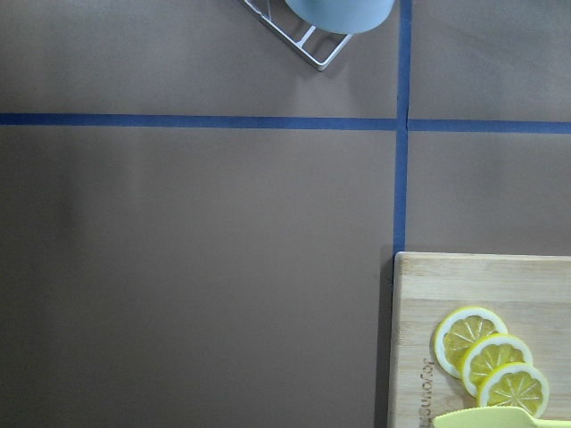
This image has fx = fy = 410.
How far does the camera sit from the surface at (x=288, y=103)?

345 mm

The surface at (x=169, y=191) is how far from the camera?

347 mm

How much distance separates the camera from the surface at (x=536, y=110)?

344 mm

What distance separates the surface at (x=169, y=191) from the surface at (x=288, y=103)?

123 mm

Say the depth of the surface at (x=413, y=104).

344 mm

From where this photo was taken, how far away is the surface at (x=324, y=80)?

345 mm

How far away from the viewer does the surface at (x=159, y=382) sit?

349 mm

